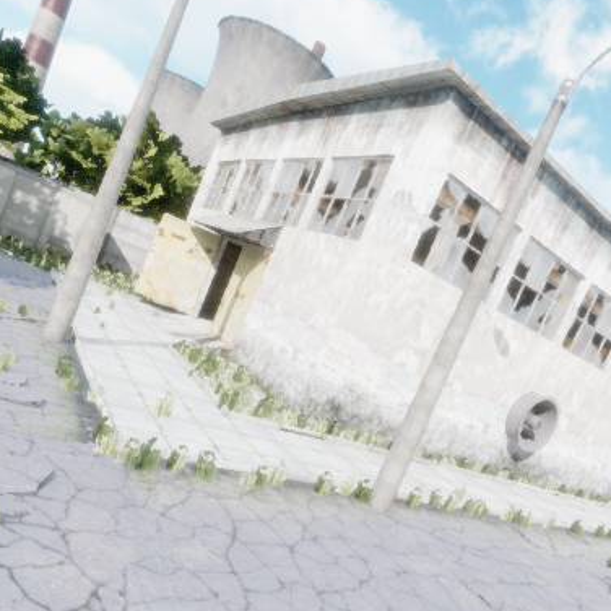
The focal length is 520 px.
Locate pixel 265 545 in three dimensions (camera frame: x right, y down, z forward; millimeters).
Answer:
(-527, 3288, 6849)

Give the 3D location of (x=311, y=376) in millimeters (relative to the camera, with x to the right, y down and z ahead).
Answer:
(221, 2074, 14823)

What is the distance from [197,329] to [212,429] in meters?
11.6

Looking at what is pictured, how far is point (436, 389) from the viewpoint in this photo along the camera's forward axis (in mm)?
9836

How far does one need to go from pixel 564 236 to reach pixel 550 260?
9743 millimetres

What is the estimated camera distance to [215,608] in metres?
5.15

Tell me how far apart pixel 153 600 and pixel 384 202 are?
12002 mm

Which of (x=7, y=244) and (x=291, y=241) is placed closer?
(x=291, y=241)

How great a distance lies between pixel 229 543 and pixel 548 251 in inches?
592

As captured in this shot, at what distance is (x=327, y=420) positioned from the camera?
47.3ft

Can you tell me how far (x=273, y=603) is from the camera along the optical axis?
5.59 metres

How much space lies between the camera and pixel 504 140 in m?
15.2

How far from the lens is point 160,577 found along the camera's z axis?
535cm

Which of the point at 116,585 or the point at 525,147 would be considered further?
the point at 525,147

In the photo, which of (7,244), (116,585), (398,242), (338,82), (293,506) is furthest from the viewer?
(7,244)

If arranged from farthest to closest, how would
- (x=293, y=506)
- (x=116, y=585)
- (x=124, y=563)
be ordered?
(x=293, y=506) → (x=124, y=563) → (x=116, y=585)

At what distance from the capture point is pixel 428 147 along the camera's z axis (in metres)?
14.1

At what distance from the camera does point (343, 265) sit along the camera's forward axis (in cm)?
1542

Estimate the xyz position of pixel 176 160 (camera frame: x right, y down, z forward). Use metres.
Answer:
(-8.36, -9.44, 36.95)

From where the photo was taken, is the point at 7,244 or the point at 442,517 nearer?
the point at 442,517

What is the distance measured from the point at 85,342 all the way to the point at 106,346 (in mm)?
560

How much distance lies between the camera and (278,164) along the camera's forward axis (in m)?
22.0

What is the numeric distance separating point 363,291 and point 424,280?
2.08 m
